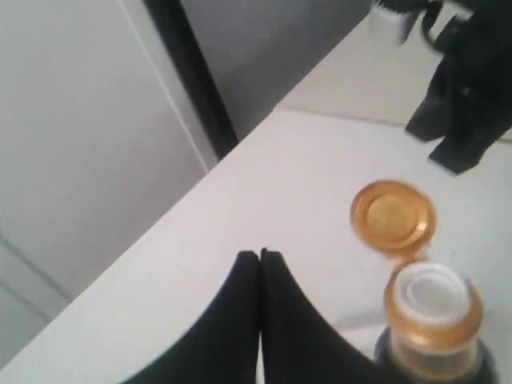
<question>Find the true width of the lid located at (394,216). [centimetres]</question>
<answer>Approximately 4.2 centimetres</answer>
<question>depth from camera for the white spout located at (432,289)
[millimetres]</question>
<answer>Approximately 193 millimetres</answer>
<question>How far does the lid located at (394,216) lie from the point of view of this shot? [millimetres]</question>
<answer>Approximately 198 millimetres</answer>
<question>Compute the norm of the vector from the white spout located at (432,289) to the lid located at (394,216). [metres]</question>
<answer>Approximately 0.039 metres</answer>
